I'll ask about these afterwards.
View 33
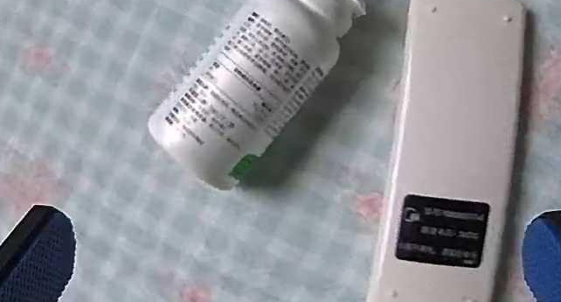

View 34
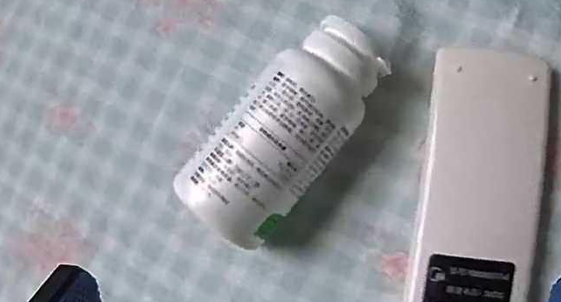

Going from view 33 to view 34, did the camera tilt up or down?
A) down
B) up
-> B)
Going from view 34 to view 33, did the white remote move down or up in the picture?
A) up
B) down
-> A)
